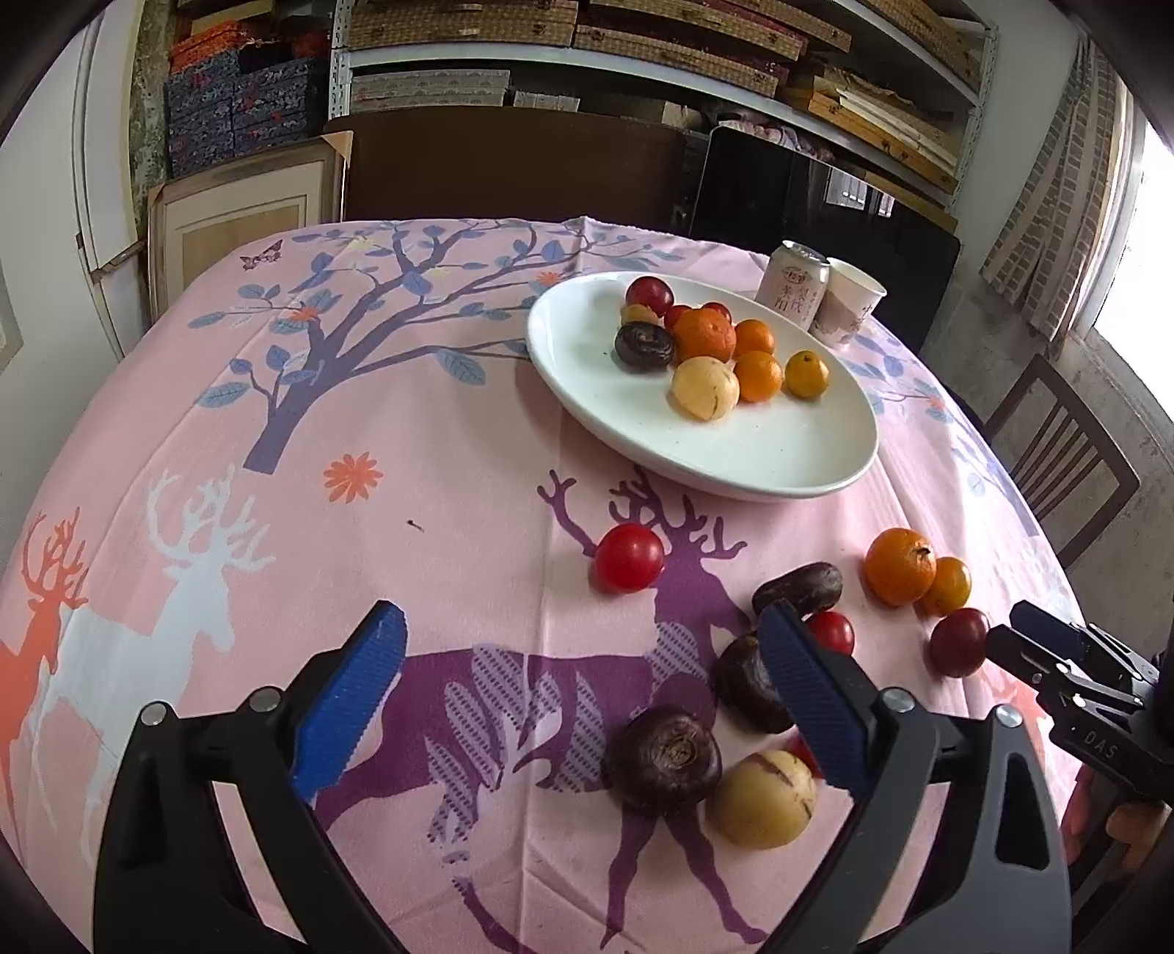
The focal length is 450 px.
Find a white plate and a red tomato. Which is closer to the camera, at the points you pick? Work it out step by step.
White plate: pixel (776, 448), depth ≈ 27.6 cm
Red tomato: pixel (629, 555), depth ≈ 18.5 cm
Compare the depths: 18.5 < 27.6
Answer: red tomato
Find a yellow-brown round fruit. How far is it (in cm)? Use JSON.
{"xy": [764, 803], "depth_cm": 11.7}
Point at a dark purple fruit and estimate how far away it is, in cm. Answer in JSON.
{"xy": [662, 763], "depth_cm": 13.4}
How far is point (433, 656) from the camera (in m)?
0.17
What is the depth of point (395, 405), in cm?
25.2
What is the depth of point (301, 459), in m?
0.21
